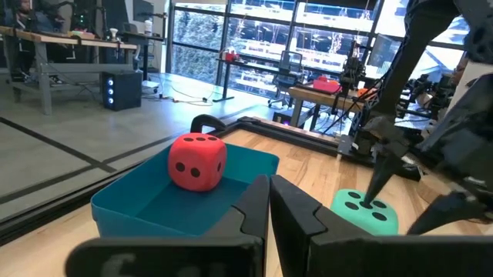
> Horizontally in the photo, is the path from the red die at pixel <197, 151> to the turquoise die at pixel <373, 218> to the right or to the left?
right
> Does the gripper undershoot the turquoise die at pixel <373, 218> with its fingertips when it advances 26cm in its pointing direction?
no
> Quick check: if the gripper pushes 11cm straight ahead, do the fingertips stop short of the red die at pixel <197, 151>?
yes
